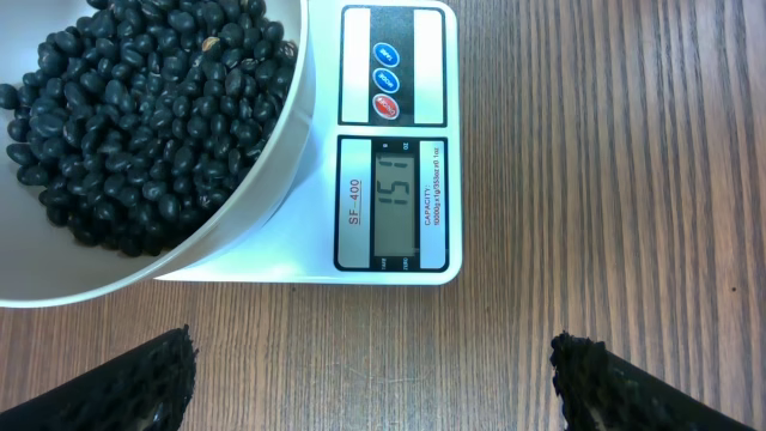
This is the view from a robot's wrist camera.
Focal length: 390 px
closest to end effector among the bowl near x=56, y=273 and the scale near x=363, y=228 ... scale
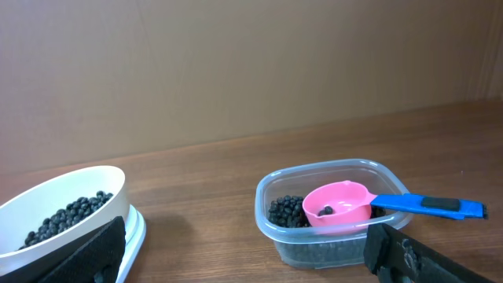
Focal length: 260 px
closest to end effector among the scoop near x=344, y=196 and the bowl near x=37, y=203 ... scoop
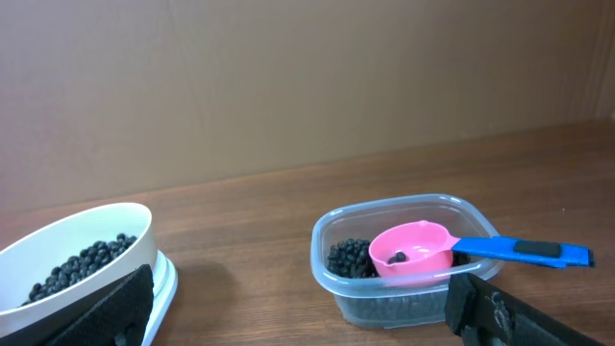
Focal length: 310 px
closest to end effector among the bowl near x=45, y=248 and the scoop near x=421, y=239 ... scoop
